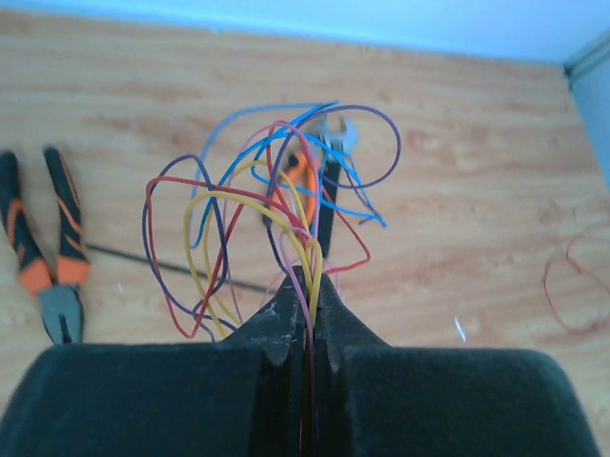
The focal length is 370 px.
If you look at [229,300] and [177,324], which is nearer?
[177,324]

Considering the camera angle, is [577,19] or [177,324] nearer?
[177,324]

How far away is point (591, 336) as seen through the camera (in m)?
0.513

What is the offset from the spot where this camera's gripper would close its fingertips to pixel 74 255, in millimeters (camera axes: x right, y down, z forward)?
(-206, 2, 174)

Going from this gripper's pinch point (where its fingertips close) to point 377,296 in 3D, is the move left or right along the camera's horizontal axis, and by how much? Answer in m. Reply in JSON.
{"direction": "right", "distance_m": 0.077}

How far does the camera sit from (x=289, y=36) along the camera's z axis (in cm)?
49.7

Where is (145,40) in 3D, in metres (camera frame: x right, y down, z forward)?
(-0.191, -0.222, 0.426)

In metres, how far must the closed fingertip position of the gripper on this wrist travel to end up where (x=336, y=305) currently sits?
0.044

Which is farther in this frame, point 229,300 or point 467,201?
point 467,201

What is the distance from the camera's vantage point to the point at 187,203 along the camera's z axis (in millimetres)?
387

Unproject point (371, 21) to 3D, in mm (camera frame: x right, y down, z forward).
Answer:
(86, -299, 523)

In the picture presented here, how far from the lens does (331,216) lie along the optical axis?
42.8 centimetres

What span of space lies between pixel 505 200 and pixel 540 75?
28.9cm

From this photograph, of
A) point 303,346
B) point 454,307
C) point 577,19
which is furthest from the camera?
point 577,19

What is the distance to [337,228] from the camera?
0.435 metres

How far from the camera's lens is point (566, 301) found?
1.698 ft

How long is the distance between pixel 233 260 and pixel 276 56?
0.904 ft

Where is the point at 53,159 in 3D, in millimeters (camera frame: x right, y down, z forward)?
(-236, -67, 338)

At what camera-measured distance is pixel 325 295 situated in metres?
0.114

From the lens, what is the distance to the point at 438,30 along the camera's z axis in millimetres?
567

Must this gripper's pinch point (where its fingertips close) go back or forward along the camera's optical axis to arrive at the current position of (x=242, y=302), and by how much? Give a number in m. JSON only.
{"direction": "forward", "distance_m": 0.227}

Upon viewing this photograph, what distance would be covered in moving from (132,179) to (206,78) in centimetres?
15.3

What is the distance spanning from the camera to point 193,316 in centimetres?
35.8

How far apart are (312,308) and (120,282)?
30.2 cm

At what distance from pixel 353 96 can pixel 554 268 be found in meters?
0.376

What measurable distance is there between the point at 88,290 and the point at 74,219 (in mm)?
66

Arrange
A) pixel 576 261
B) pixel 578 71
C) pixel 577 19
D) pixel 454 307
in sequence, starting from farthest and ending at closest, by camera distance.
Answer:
1. pixel 578 71
2. pixel 577 19
3. pixel 576 261
4. pixel 454 307
